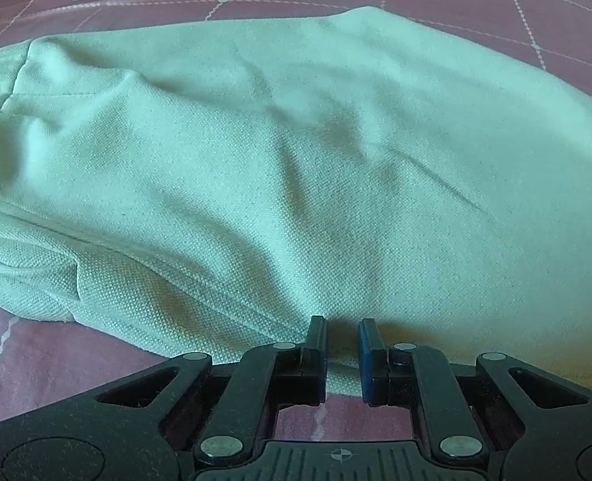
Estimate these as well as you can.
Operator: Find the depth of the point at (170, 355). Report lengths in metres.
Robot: About 0.152m from the camera.
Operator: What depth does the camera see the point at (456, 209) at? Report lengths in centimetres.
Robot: 19.4cm from the camera.
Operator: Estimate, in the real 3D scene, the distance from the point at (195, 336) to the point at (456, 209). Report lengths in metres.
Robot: My estimate is 0.138m.
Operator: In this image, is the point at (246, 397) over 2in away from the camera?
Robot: yes
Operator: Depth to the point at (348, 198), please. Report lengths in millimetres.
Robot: 197mm.
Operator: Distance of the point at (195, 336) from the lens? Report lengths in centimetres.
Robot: 15.4cm from the camera.
